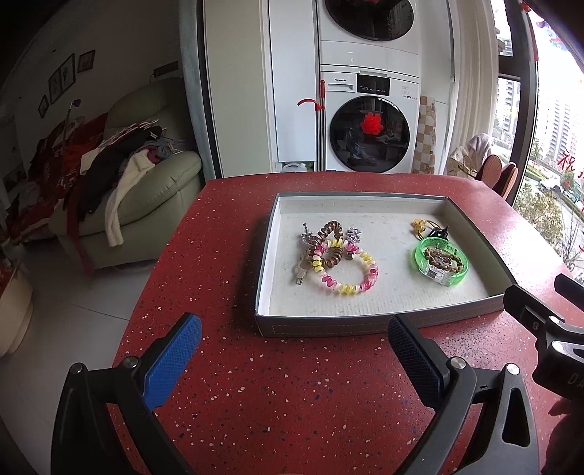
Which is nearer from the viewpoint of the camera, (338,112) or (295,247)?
(295,247)

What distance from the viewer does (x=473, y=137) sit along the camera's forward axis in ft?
2.473

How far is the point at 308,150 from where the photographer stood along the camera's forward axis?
127.1 cm

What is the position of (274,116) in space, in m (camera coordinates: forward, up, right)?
(1.109, 0.752, -0.114)

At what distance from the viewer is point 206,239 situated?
31.4cm

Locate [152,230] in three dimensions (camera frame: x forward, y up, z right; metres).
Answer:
(0.834, 0.083, -0.617)

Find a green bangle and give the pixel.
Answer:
(442, 261)

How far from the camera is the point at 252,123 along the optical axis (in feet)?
2.924

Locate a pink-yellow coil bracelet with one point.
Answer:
[347, 274]

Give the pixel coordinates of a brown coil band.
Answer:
[337,229]

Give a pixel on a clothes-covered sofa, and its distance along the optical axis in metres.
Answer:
[120,182], 0.723 metres

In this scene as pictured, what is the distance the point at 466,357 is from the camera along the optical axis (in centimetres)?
14.9

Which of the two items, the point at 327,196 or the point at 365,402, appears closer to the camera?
the point at 365,402

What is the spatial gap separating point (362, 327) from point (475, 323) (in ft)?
0.454

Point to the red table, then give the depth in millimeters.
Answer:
[277,394], 151 millimeters

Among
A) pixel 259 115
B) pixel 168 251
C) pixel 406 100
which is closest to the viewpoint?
pixel 168 251

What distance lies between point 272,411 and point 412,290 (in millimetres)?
181

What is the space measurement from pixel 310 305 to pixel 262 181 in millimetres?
324

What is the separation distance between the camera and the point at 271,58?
0.899m

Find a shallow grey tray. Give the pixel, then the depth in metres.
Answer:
[313, 327], 0.173 metres

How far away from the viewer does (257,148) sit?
969 mm

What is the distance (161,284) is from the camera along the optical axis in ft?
0.815

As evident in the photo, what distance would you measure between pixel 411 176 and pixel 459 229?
23.7 centimetres
